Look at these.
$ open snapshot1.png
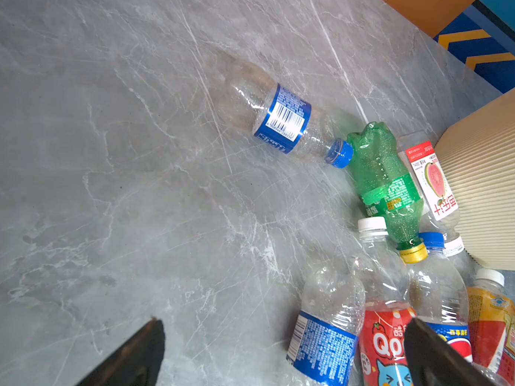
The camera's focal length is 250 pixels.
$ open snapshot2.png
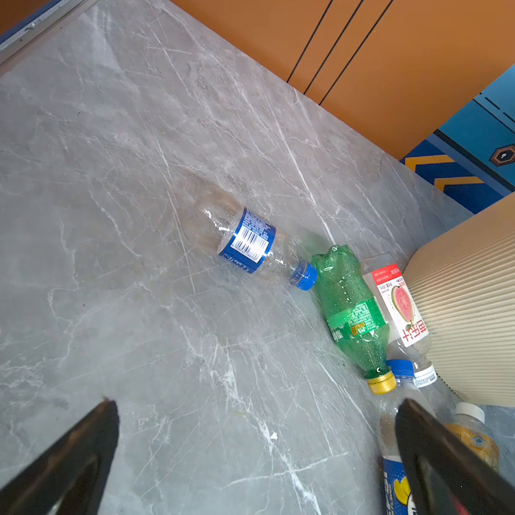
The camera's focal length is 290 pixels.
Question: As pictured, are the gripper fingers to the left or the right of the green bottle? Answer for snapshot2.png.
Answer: left

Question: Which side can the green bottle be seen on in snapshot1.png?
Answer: right

